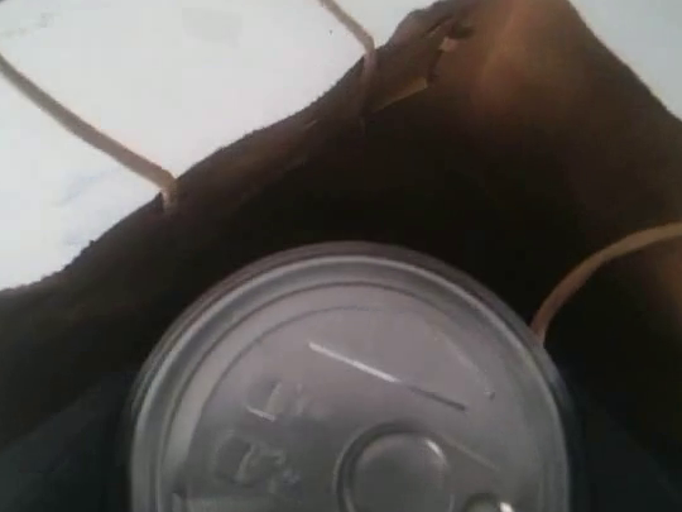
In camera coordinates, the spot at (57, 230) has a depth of 43 cm.
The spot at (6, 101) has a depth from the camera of 46 cm.
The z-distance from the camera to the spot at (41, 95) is 47 cm.
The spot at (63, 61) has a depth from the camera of 48 cm.
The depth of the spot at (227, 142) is 47 cm.
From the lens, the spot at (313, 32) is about 51 cm away.
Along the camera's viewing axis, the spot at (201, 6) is 51 cm out.
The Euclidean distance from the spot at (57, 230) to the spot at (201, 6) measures 22 cm.
